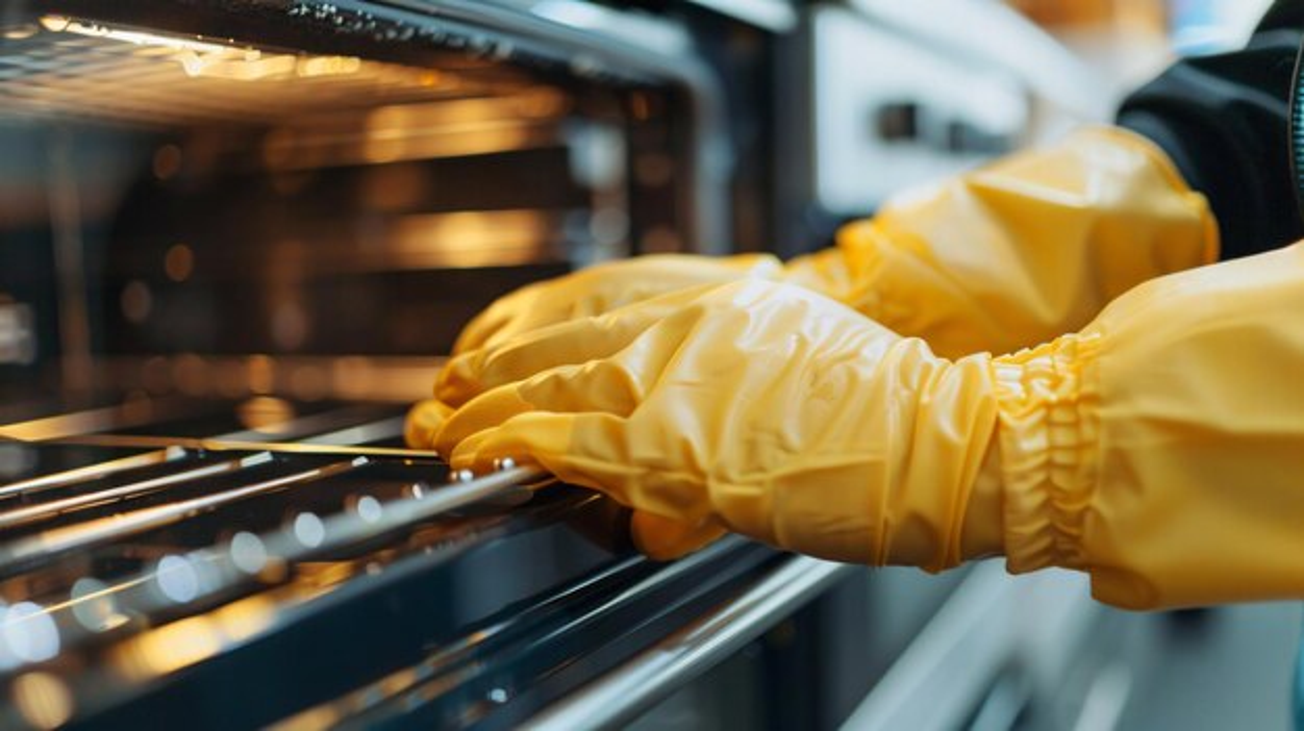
Of the yellow rubber glove at (934, 261) and the ribbed glove cuff, nearest the camera position is the ribbed glove cuff.
